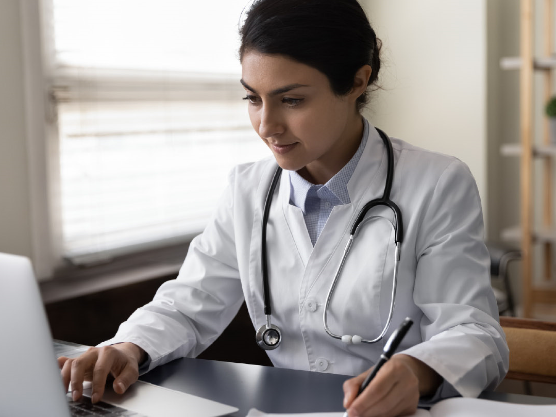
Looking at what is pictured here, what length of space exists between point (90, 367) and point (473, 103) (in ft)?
9.99

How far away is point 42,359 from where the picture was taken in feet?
2.74

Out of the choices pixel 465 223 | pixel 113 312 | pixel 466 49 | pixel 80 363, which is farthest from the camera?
pixel 466 49

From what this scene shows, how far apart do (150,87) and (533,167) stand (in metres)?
1.93

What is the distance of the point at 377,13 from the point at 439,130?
70 centimetres

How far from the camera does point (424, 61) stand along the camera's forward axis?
3895 millimetres

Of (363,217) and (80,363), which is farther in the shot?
(363,217)

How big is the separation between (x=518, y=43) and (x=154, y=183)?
218 cm

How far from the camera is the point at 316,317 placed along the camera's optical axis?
132 cm

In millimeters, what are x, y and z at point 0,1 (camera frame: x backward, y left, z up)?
(-2146, 767, 572)

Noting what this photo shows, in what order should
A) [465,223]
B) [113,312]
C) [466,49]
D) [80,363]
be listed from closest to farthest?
[80,363] → [465,223] → [113,312] → [466,49]

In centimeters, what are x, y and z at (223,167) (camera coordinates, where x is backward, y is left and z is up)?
(-306, 21, 16)

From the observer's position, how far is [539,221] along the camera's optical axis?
12.8 feet

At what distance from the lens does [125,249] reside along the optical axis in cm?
264

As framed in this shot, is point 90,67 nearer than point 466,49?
Yes

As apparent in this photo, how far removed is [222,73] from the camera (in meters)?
3.01

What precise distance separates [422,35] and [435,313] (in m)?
2.90

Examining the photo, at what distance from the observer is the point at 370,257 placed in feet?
4.31

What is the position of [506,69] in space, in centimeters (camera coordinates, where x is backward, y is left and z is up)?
(-395, -117, 71)

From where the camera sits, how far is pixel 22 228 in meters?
2.28

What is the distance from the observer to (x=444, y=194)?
132cm

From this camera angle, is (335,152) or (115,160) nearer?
(335,152)

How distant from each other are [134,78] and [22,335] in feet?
6.16
